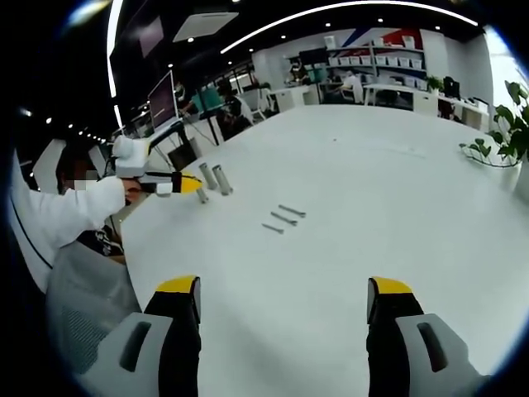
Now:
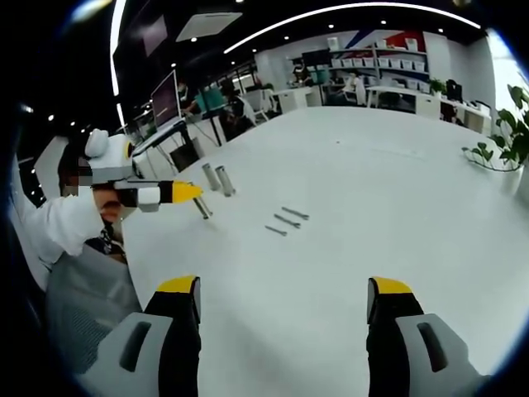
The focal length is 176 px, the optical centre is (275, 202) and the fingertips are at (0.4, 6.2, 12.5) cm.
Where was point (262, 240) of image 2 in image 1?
[259, 238]
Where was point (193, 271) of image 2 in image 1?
[192, 270]
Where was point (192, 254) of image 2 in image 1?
[189, 252]
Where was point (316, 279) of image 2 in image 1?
[312, 278]
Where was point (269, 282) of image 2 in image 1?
[265, 280]
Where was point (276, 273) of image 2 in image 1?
[273, 271]
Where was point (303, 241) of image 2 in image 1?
[300, 238]
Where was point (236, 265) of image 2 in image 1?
[233, 262]
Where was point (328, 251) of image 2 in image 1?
[325, 249]
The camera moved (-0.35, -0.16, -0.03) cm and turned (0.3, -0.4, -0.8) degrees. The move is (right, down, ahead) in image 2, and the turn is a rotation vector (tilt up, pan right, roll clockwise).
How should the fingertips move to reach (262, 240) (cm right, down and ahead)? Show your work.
Match in image 1: (259, 238)
Lens distortion: small
With the camera's turn undone = (259, 238) rotated by (-0.3, 0.4, 0.8) degrees = (260, 239)
Disparity in x = 260 − 262 = -2 px, too small to triangulate
Depth ≈ 24.8 cm
Right of the camera = (x − centre x) × depth ÷ focal length = (262 − 275) × 24.8 ÷ 176 = -1.8 cm
Down from the camera = (y − centre y) × depth ÷ focal length = (240 − 202) × 24.8 ÷ 176 = 5.4 cm
Offset = (right, down, depth) − fingertips = (-1.8, 5.4, 24.8) − (0.4, 6.2, 12.5) = (-2.2, -0.8, 12.3) cm
Between the fingers? no
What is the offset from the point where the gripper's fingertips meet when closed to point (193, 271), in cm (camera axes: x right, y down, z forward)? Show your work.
Match in image 1: (192, 270)
Lens distortion: too large to triangulate
Depth ≈ 22.7 cm
Right of the camera ≈ -12.3 cm
Down from the camera ≈ 10.3 cm
Offset = (right, down, depth) − fingertips = (-12.3, 10.3, 22.7) − (0.4, 6.2, 12.5) = (-12.7, 4.1, 10.2) cm
Between the fingers? no
